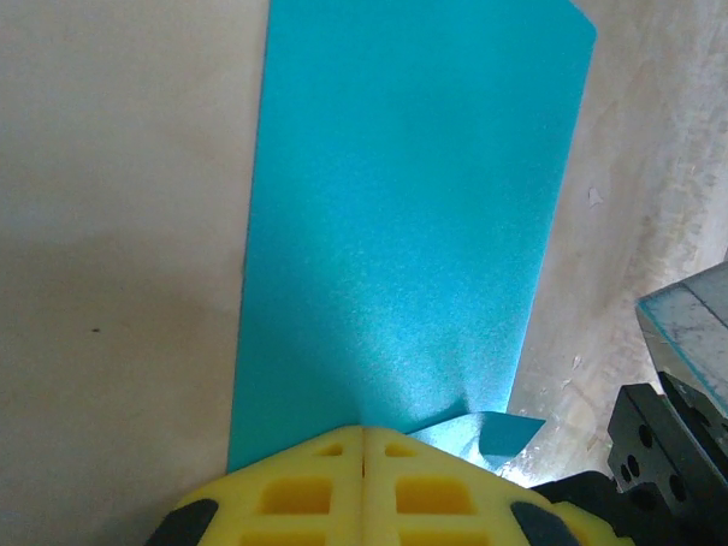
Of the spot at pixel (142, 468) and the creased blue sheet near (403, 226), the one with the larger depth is the creased blue sheet near (403, 226).
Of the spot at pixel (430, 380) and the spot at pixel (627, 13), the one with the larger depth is the spot at pixel (627, 13).
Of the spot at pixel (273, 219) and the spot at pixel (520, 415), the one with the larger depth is the spot at pixel (520, 415).
